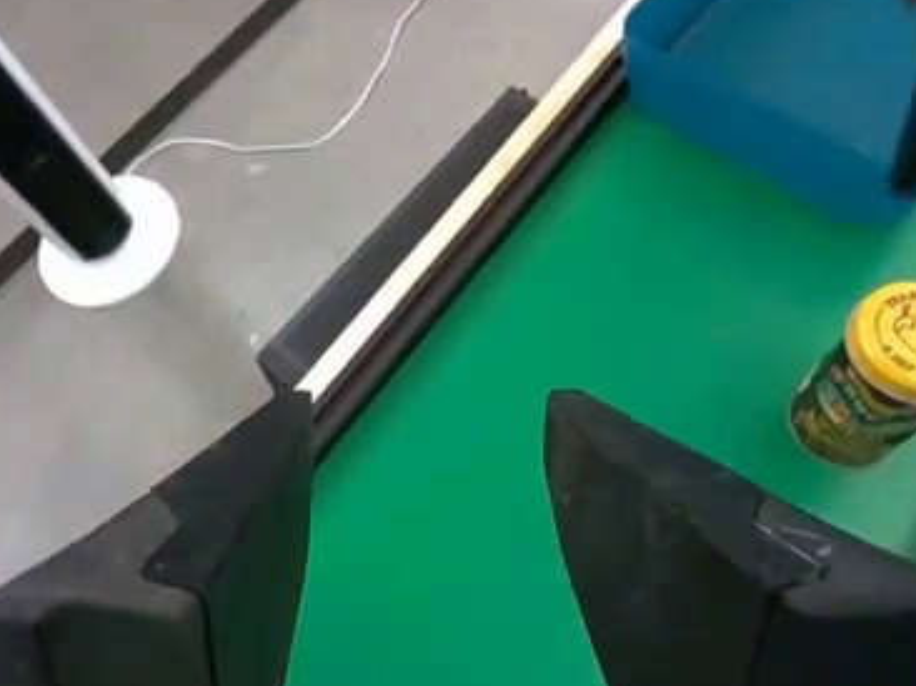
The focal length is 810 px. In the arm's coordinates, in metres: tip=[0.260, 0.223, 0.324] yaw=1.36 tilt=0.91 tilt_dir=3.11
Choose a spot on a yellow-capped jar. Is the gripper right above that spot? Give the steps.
Yellow-capped jar: pixel (909, 361)
Spot straight below the gripper: (532, 671)
Error right in the image ≈ 0.158 m
Error up in the image ≈ 0.094 m
Image right, in the arm's axes = (cos(yaw), sin(yaw)) = (cos(1.36), sin(1.36)) = (0.209, 0.978)
Image up, in the arm's axes = (-sin(yaw), cos(yaw)) = (-0.978, 0.209)
Move = error right × image right + error up × image up = 0.158 × (0.209, 0.978) + 0.094 × (-0.978, 0.209) = (-0.059, 0.174) m
Goal = tip + move = (0.260, 0.223) + (-0.059, 0.174) = (0.201, 0.397) m
Length of the move = √((-0.059)² + 0.174²) = 0.184 m
Lined up (within 0.02 m)? 0.184 ≥ 0.02, so no
